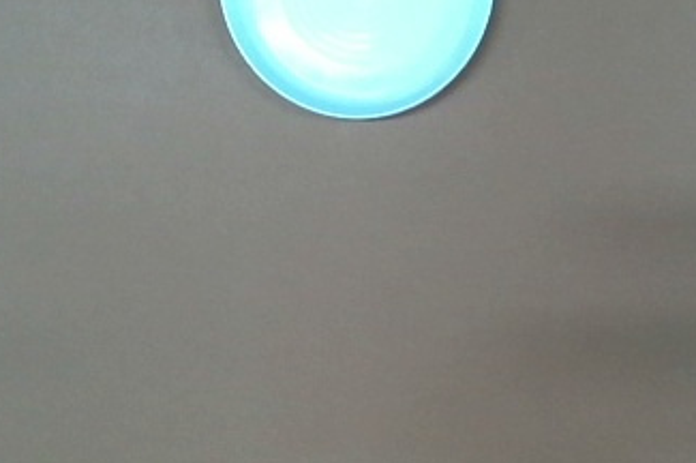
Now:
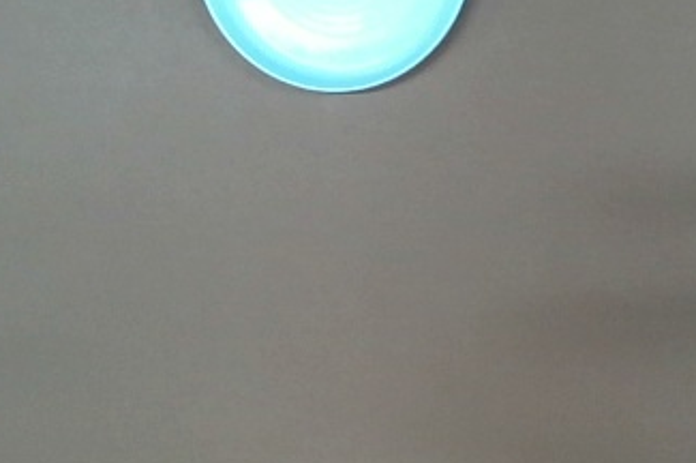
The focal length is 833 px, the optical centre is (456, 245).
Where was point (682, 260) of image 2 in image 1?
[689, 298]
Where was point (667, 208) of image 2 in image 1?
[676, 246]
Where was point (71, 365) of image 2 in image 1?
[74, 379]
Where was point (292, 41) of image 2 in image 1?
[311, 67]
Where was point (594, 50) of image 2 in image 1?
[610, 87]
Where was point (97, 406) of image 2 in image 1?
[98, 421]
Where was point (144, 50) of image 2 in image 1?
[163, 69]
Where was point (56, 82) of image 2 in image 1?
[74, 97]
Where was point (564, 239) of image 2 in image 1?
[573, 272]
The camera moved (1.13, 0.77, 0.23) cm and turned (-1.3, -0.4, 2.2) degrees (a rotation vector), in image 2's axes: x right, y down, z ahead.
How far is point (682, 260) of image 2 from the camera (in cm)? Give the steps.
Match in image 1: (689, 298)
Lens distortion: small
Corrected for the turn = (689, 298) rotated by (1.3, 0.4, -2.2) degrees = (697, 270)
Disparity in x = 697 − 682 = 15 px
Pixels from centre = 697 − 456 = 241 px
Depth = (focal length × move right − pixels from centre × move ahead) / disparity = (833 × 1.13 − 241 × 0.23) / 15 = (941.29 − 55.43) / 15 = 885.86 / 15 = 59.1 cm
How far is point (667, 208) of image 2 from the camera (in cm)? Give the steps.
Match in image 1: (676, 246)
Lens distortion: small
Corrected for the turn = (676, 246) rotated by (1.3, 0.4, -2.2) degrees = (682, 219)
Disparity in x = 682 − 667 = 15 px
Pixels from centre = 682 − 456 = 226 px
Depth = (focal length × move right − pixels from centre × move ahead) / disparity = (833 × 1.13 − 226 × 0.23) / 15 = (941.29 − 51.98) / 15 = 889.31 / 15 = 59.3 cm
